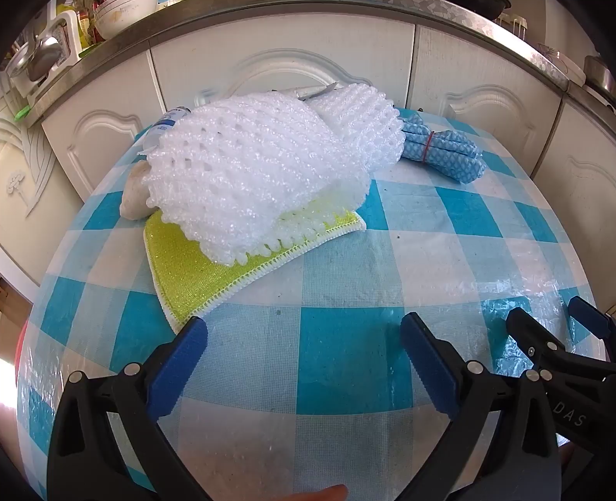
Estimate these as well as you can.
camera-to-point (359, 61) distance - 263 millimetres.
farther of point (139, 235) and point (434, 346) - Point (139, 235).
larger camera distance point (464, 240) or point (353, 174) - Point (464, 240).
